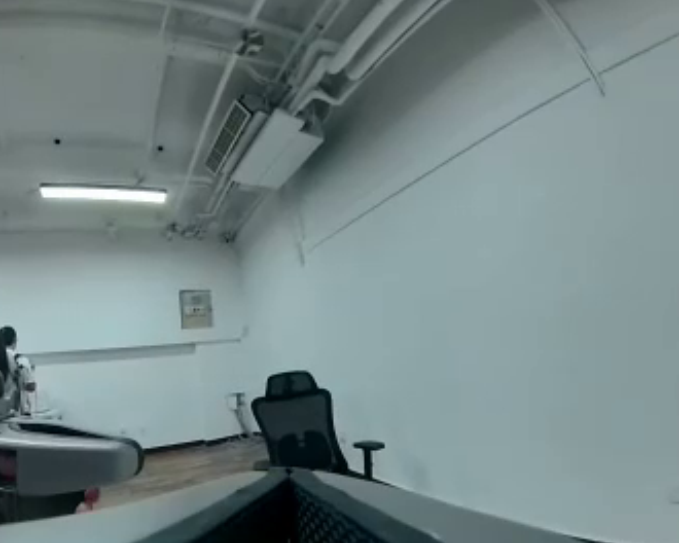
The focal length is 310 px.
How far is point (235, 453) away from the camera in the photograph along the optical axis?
3222 mm

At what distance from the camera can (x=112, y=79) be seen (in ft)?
6.563

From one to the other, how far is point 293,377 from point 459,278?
1179 millimetres

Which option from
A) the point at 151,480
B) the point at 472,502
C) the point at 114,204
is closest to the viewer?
the point at 472,502

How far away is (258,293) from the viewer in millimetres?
3953

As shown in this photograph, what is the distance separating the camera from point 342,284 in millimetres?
2610

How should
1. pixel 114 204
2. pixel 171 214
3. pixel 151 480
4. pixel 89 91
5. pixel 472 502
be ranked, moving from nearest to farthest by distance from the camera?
pixel 472 502, pixel 89 91, pixel 151 480, pixel 114 204, pixel 171 214

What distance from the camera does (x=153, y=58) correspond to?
1.995 m

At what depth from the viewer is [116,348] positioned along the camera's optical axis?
3275mm

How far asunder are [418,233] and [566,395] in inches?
48.62

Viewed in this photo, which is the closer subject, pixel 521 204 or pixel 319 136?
pixel 521 204

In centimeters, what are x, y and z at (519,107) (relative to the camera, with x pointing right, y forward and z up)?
(94.5, 150.2, 86.3)

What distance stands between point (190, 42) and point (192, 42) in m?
0.015

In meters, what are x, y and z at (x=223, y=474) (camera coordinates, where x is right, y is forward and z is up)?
(-1.125, 2.550, -2.022)

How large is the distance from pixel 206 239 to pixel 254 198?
3.777 ft

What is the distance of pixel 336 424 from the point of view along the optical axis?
8.388 ft

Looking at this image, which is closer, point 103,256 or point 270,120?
point 270,120

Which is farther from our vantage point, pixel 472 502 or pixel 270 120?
pixel 270 120

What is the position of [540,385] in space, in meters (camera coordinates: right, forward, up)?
(0.987, 1.346, -0.512)

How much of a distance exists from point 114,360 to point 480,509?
13.708 feet

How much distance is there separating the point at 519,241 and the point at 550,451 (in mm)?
1027

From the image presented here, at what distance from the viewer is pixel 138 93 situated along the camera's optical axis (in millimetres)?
2233

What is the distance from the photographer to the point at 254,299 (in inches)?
159.50
